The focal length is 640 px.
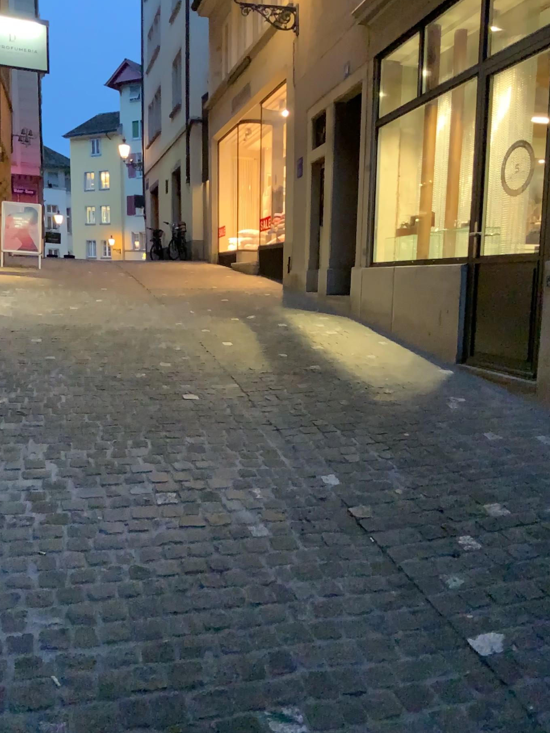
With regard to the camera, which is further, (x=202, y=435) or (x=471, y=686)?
(x=202, y=435)

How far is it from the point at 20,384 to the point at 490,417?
121 inches

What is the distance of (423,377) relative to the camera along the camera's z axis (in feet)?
16.2

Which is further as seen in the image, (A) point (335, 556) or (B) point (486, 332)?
(B) point (486, 332)

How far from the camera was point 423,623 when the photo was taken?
6.88ft

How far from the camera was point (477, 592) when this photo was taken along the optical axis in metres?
2.28

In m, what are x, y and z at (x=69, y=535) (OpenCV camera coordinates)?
(-0.78, 0.64, 2.42)

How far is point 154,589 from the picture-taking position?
83.7 inches

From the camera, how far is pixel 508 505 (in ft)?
9.56

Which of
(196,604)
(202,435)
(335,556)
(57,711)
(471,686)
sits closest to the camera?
(57,711)

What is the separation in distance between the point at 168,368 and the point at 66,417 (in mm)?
1344

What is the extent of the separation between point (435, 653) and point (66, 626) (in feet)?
3.66

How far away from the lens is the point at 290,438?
3.63 m

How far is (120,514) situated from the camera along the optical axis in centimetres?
262

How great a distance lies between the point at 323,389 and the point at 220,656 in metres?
2.85

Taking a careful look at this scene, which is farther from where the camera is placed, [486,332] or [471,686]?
[486,332]

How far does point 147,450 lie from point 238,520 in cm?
82

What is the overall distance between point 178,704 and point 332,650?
501 millimetres

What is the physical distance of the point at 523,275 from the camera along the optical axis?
15.0 feet

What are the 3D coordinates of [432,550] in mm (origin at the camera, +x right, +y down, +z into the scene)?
(623, 728, 2546)

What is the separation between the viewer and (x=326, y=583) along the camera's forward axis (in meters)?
2.27

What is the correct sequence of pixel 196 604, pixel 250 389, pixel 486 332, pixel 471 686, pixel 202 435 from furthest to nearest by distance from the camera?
pixel 486 332
pixel 250 389
pixel 202 435
pixel 196 604
pixel 471 686

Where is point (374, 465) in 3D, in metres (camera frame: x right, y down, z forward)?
(0.52, 0.51, 3.32)
